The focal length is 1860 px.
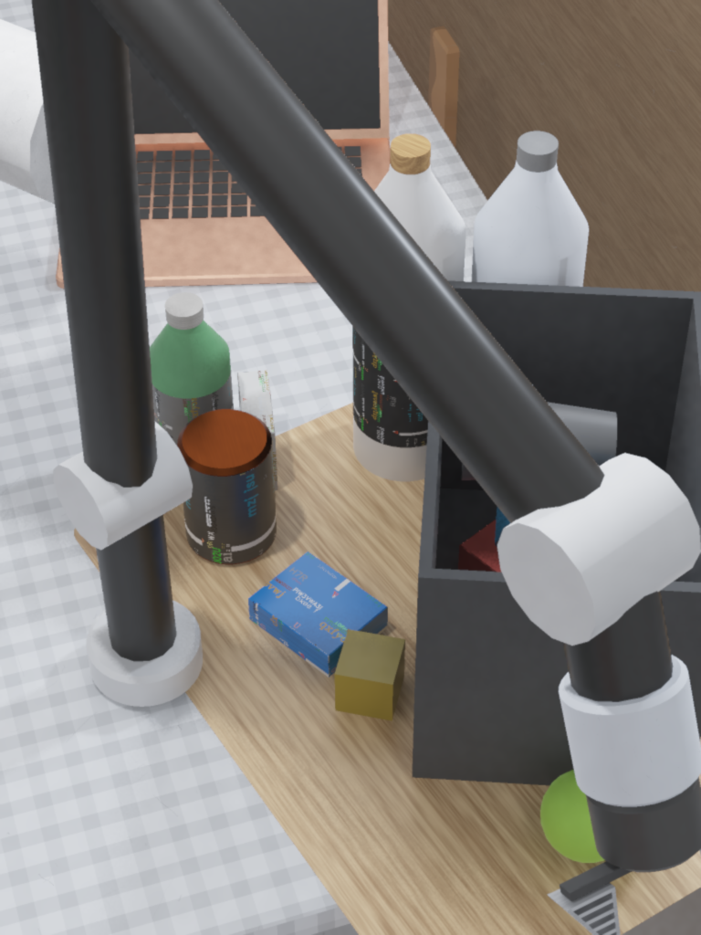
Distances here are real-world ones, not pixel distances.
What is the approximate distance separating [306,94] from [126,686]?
0.746m

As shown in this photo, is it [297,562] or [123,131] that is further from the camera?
[297,562]

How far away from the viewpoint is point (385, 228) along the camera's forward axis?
899 millimetres

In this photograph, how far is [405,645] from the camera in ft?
4.732

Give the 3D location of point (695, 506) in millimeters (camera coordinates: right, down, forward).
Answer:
(245, 28, 1324)

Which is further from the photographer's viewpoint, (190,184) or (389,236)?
(190,184)

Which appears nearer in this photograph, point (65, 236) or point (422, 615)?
point (65, 236)

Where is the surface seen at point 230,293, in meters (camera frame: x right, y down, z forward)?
(-0.112, -0.163, 1.742)

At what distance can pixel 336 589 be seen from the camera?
1.448 meters

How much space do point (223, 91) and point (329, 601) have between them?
1.985 feet

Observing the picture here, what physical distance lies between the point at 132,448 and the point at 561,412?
31.8 centimetres

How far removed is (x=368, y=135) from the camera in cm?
189.4

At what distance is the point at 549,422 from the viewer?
88.3 centimetres

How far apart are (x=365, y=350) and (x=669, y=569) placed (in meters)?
0.636

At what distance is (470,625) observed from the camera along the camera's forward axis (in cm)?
122.9

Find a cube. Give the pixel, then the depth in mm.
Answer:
[370,675], 1366 mm

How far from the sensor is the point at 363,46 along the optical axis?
6.139 feet

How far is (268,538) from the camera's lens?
150.1 cm
